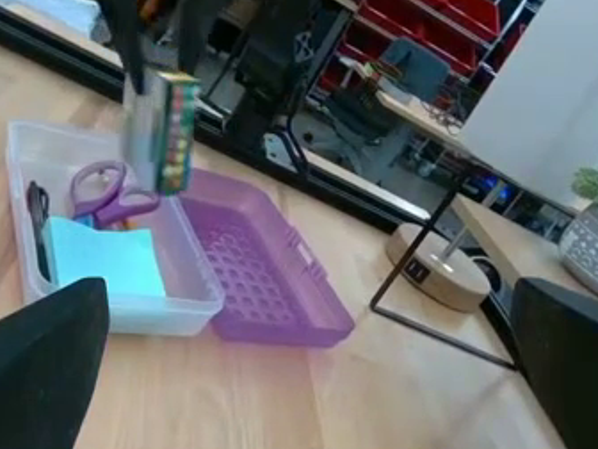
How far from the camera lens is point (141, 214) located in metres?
0.454

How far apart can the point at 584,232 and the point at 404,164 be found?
3.099 m

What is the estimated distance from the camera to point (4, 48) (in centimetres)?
62.6

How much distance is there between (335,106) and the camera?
3.594 m

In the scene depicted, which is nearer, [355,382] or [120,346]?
[120,346]

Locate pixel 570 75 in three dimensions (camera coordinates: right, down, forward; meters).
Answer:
(0.275, -0.152, 0.601)

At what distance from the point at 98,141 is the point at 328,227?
316mm

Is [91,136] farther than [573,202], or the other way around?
[573,202]

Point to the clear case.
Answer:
(198, 291)

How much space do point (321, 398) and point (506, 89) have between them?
1.358 feet

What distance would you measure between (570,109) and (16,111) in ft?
1.810

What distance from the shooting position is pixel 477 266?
0.783 meters

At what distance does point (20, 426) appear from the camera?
74mm

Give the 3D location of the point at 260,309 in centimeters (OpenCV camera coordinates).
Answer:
(-3.2, 6.9, 47.2)

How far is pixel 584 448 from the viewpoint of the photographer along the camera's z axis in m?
0.092

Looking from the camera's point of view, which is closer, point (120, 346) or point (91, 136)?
point (120, 346)

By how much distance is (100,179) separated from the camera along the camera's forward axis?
48.4cm

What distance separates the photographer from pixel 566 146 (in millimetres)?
609
